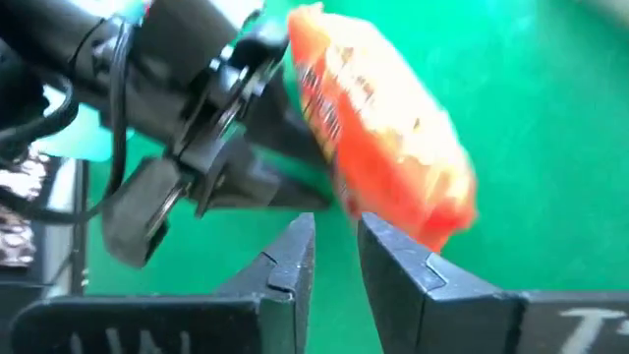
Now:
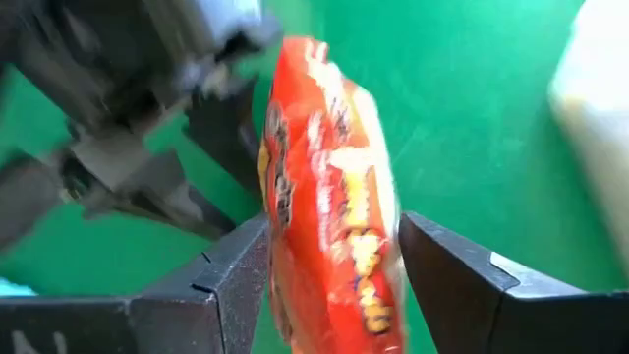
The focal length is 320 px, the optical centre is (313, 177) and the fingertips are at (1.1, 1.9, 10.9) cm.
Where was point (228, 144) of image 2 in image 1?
[280, 131]
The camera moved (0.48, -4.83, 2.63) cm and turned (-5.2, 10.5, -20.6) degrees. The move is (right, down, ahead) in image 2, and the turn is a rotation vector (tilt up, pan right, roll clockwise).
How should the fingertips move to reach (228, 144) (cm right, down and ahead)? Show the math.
In image 1: (280, 131)
Lens distortion: small
Corrected for the turn = (280, 131) rotated by (5.2, -10.5, 20.6) degrees = (244, 80)
Disparity in y = 80 - 144 = -64 px
Pixels from centre = 80 - 177 = -97 px
Depth = (focal length × move down - pixels from centre × move ahead) / disparity = (320 × (-4.83) - (-97) × 2.63) / (-64) = (-1545.6 - (-255.11)) / (-64) = -1290.49 / (-64) = 20.2 cm
Right of the camera = (x - centre x) × depth / focal length = (228 - 313) × 20.2 / 320 = -5.4 cm
Down from the camera = (y - centre y) × depth / focal length = (144 - 177) × 20.2 / 320 = -2.1 cm
Offset = (right, down, depth) - fingertips = (-5.4, -2.1, 20.2) - (1.1, 1.9, 10.9) = (-6.5, -4.0, 9.3) cm
If I closed now, would that point be between the fingertips? no
